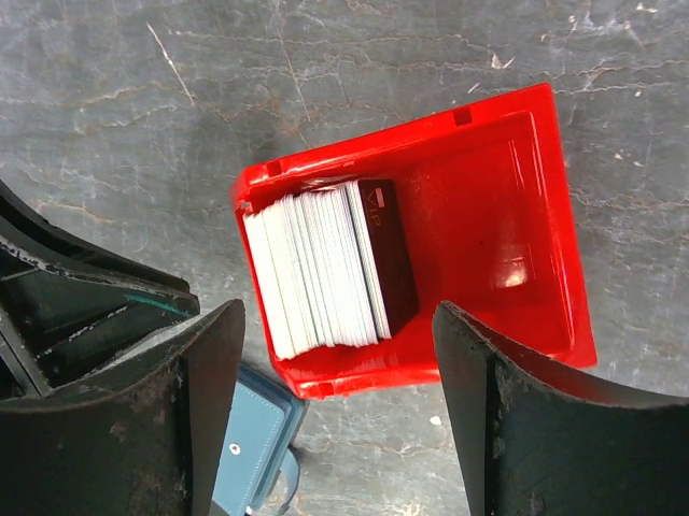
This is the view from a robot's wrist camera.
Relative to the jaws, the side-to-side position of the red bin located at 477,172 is three inches right.
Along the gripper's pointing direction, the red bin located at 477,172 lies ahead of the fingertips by five inches.
